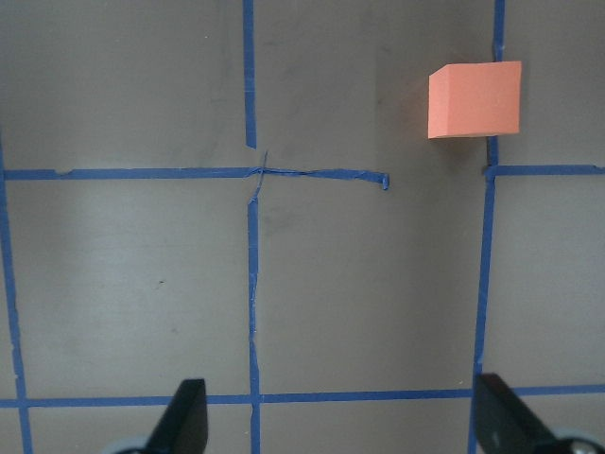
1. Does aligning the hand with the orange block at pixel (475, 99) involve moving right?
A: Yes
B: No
A
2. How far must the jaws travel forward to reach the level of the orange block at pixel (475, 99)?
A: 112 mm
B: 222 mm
B
